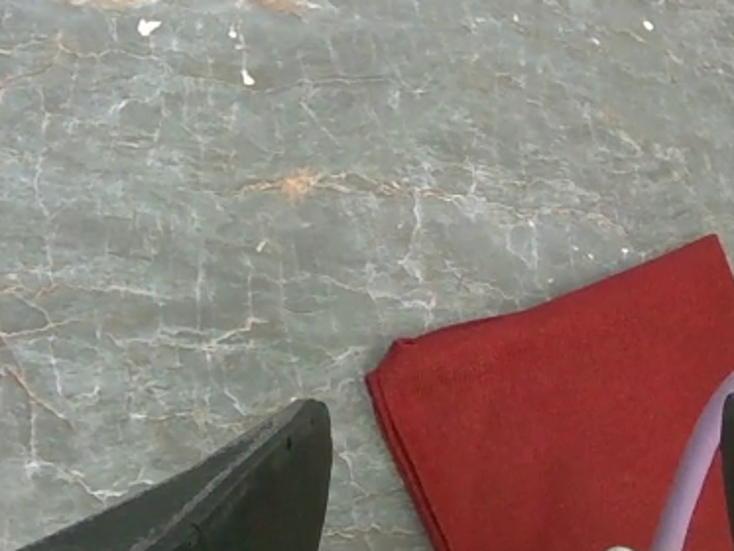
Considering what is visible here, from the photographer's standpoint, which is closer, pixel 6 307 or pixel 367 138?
pixel 6 307

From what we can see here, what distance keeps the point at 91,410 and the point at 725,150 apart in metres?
0.419

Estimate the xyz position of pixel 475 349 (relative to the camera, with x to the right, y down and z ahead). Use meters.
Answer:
(0.054, 0.036, 0.415)

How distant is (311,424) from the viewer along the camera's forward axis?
13.7cm

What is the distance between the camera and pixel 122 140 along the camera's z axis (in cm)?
39.2

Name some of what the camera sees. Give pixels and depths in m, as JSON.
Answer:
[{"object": "napkin", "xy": [551, 408], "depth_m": 0.421}]

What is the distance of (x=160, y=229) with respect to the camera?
0.384 metres

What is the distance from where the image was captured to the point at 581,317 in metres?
0.445

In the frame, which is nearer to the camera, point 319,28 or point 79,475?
point 79,475

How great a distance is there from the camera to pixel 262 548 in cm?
11.3

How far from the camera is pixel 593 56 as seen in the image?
525 mm

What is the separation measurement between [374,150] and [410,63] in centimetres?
6.1

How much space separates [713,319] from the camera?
47.6 cm

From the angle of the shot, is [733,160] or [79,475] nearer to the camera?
[79,475]

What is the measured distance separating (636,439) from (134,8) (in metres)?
0.321

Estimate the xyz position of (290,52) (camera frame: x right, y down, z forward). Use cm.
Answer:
(-3.5, -11.0, 44.1)

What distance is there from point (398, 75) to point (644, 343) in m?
0.197

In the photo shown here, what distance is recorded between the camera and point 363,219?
42.2cm
